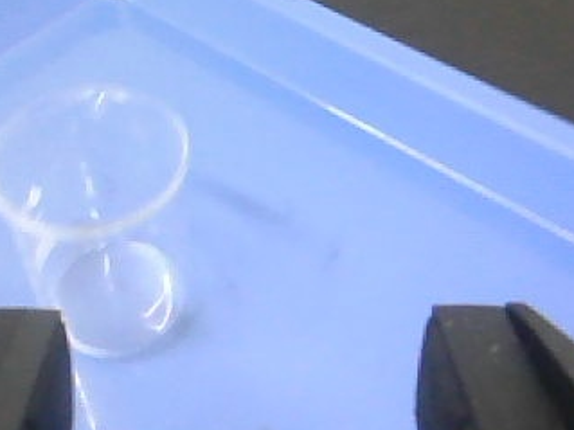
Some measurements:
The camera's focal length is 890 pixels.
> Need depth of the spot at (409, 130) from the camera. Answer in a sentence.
The camera sees the spot at (409, 130) at a depth of 0.345 meters.
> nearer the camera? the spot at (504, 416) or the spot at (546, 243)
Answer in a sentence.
Weighing the spot at (504, 416) against the spot at (546, 243) for camera distance, the nearer is the spot at (504, 416).
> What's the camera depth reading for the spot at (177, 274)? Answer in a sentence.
The depth of the spot at (177, 274) is 0.315 meters.
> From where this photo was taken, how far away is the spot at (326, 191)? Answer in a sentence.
The picture puts the spot at (326, 191) at a depth of 0.339 meters.
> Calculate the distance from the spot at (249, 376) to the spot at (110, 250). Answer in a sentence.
Going straight from the spot at (249, 376) to the spot at (110, 250) covers 0.071 meters.
